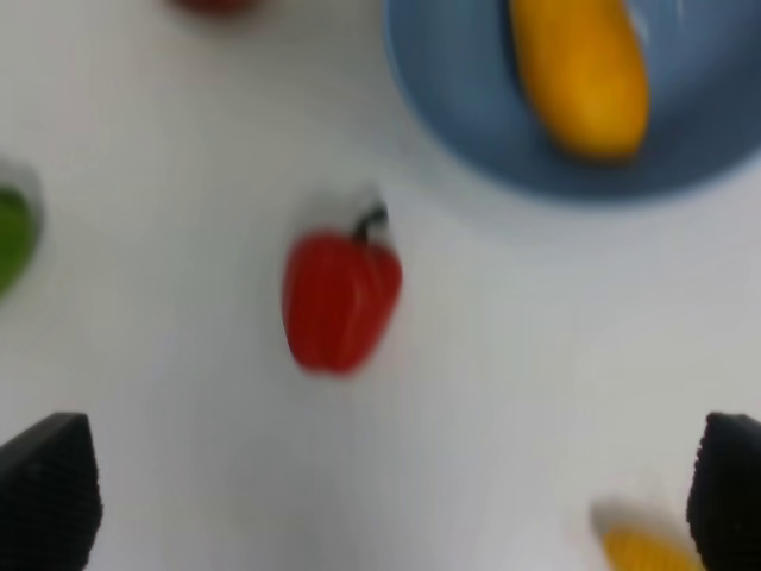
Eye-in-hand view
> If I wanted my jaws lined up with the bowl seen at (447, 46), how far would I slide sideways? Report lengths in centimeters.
right: 4.1 cm
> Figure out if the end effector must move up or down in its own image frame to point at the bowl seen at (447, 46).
up
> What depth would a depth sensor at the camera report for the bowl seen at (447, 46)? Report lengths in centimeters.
38.7 cm
